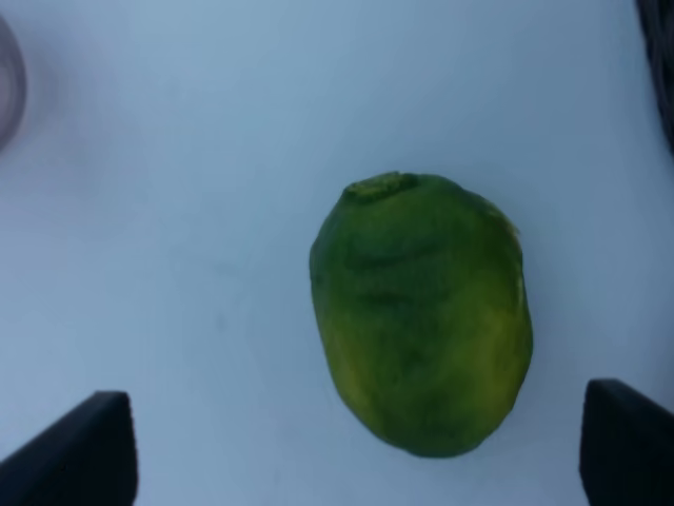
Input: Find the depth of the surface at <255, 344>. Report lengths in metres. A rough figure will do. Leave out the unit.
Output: 0.24
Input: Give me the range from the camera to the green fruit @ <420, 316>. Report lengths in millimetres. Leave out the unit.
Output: 190
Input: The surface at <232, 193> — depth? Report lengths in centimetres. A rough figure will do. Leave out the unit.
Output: 23
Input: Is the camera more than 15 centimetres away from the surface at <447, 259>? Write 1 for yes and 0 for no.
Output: 1
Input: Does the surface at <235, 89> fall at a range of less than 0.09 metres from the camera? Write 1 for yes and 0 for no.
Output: 0
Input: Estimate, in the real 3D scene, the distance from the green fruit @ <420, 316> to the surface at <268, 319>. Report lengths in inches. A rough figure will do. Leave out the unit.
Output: 3
